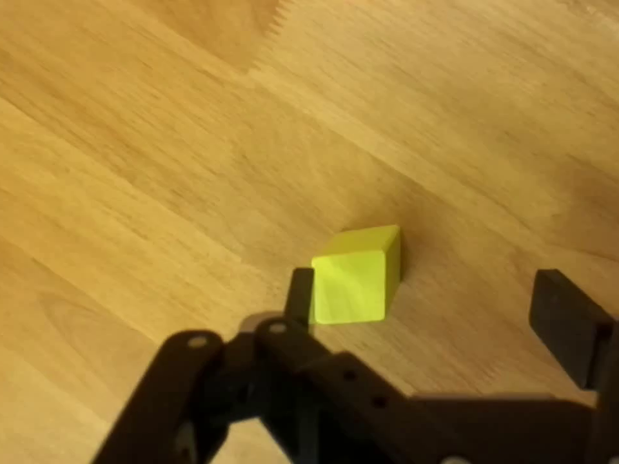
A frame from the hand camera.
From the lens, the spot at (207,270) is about 240 millimeters away.
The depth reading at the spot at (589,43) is 157 millimeters.
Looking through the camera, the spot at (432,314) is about 205 millimeters away.
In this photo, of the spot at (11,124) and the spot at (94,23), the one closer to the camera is the spot at (94,23).
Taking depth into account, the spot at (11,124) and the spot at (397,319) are 221 millimeters apart.
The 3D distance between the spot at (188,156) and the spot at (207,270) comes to 57 millimeters.
